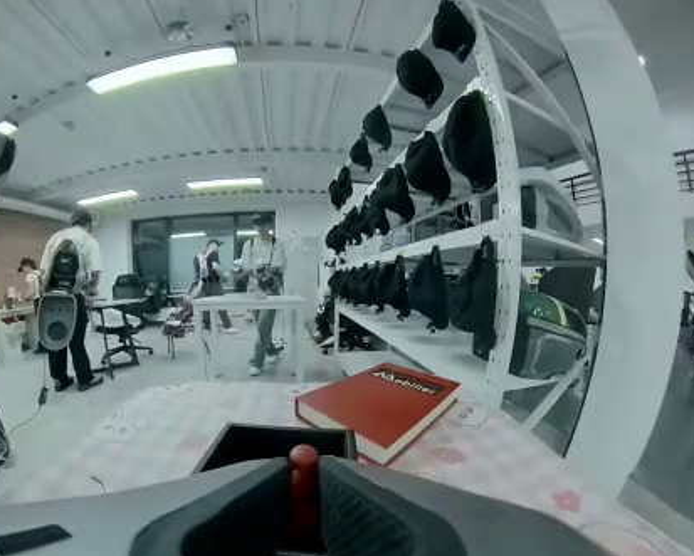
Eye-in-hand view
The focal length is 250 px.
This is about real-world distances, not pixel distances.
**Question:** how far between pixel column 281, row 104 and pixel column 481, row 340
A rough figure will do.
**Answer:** 3.1 meters

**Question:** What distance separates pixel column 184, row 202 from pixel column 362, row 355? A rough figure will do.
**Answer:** 4.4 meters

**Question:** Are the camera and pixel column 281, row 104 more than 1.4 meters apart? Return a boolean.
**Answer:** true

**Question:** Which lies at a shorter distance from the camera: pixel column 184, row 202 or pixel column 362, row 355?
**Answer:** pixel column 362, row 355

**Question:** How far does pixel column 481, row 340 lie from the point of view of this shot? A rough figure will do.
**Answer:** 0.6 meters

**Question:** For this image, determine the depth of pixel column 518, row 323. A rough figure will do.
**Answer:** 0.7 meters

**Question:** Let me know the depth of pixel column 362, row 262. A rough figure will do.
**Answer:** 1.7 meters

